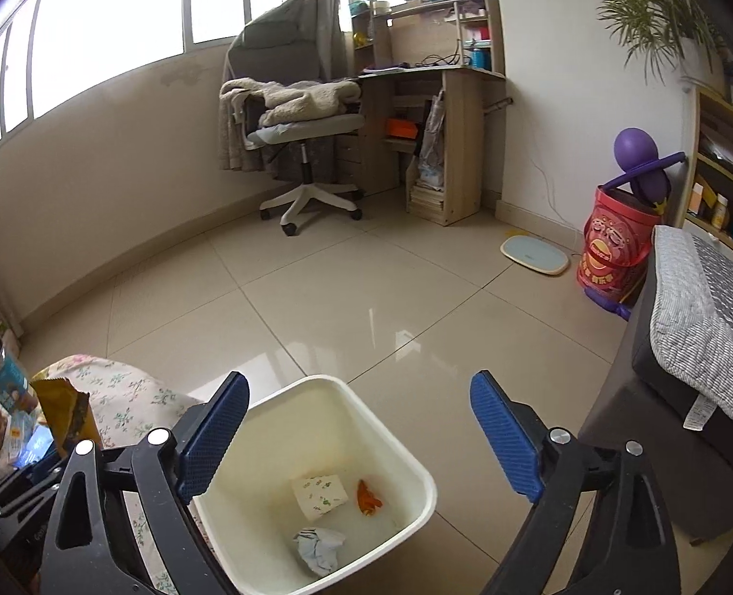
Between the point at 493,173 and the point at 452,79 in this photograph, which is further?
the point at 493,173

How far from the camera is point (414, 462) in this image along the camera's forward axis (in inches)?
10.02

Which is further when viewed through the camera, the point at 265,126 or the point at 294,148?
the point at 294,148

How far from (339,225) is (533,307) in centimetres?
90.7

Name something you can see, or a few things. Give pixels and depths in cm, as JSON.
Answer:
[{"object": "white bin", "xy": [412, 468], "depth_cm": 25.1}, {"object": "orange peel", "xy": [369, 499], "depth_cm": 41.6}]

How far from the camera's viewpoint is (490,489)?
0.43 metres

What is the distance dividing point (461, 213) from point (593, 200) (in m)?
0.63

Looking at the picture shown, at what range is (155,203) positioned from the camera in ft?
4.08

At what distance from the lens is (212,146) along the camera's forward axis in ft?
4.28

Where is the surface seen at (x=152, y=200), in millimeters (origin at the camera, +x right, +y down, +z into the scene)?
(-1138, -519, 1224)

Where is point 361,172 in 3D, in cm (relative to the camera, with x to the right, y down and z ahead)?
(-2.7, -70.6, 158.3)

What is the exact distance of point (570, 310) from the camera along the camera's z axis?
2.571 ft

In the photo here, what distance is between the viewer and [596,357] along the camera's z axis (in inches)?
24.60

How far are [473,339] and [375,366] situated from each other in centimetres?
26.5

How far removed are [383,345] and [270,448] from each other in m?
0.45

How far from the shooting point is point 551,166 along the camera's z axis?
977 mm

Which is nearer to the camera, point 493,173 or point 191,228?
point 493,173

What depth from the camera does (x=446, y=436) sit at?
0.54m
